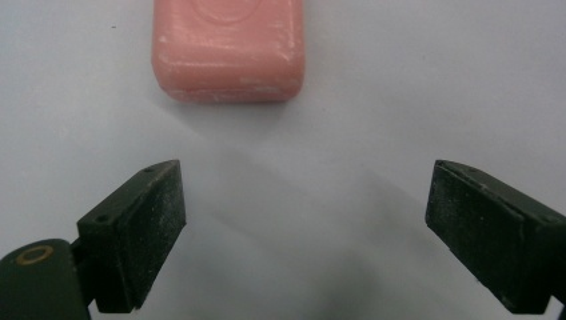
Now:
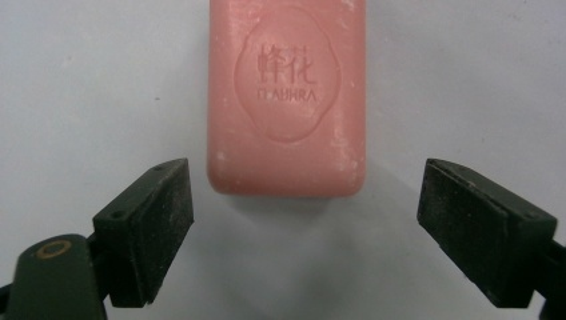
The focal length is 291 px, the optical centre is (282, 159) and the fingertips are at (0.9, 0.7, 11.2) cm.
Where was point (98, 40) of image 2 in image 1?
out of view
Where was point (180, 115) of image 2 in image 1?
[136, 41]
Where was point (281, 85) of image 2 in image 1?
out of view
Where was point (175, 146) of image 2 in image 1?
[130, 69]
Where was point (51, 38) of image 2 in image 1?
out of view
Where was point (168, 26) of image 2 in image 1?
out of view
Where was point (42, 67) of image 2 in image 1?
out of view
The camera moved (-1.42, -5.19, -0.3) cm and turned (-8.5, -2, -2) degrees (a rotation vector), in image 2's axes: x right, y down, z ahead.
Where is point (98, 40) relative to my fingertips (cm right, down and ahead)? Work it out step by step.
Match in image 1: out of view, so can't triangulate
Estimated depth ~ 11.9 cm
Right of the camera = (x - centre x) * depth / focal length = (98 - 282) * 11.9 / 291 = -7.5 cm
Down from the camera = (y - centre y) * depth / focal length = (40 - 159) * 11.9 / 291 = -4.9 cm
Offset = (right, down, depth) - fingertips = (-7.5, -4.9, 11.9) - (0.9, 0.7, 11.2) = (-8.4, -5.6, 0.7) cm
If I closed now, would that point be between the fingertips? no
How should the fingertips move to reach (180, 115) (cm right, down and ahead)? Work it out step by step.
Match in image 1: (136, 41)
Lens distortion: small
Without the rotation = (136, 41) rotated by (8.5, 2, 2) degrees = (143, -16)
Shift in y = -16 - 115 = -131 px
Pixels from centre = -16 - 159 = -175 px
Depth = (focal length * move down - pixels from centre * move ahead) / shift = (291 * (-5.19) - (-175) * (-0.3)) / (-131) = (-1510.29 - 52.5) / (-131) = -1562.79 / (-131) = 11.9 cm
Right of the camera = (x - centre x) * depth / focal length = (180 - 282) * 11.9 / 291 = -4.2 cm
Down from the camera = (y - centre y) * depth / focal length = (115 - 159) * 11.9 / 291 = -1.8 cm
Offset = (right, down, depth) - fingertips = (-4.2, -1.8, 11.9) - (0.9, 0.7, 11.2) = (-5.1, -2.5, 0.7) cm
If I closed now, would that point be between the fingertips? no
